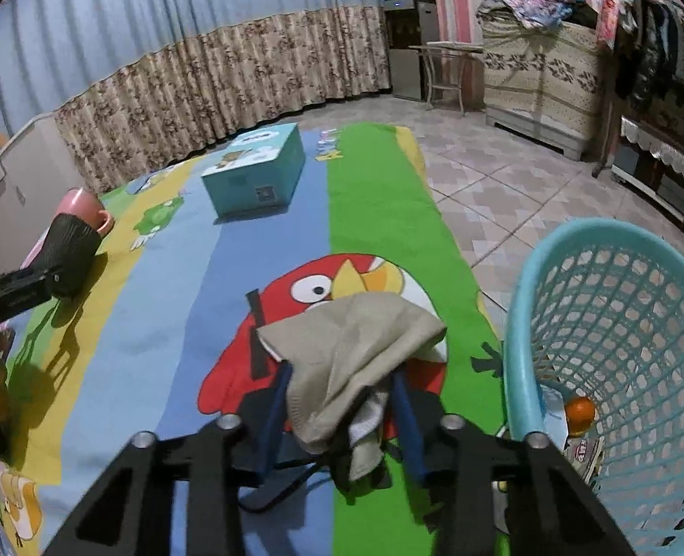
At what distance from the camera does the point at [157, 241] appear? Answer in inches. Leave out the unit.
9.7
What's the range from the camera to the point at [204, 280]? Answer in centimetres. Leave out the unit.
19.5
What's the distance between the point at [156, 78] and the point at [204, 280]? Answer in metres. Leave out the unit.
2.238
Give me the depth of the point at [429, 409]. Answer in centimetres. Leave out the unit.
8.2
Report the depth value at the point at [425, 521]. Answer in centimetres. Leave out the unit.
8.1
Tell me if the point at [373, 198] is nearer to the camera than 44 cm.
yes
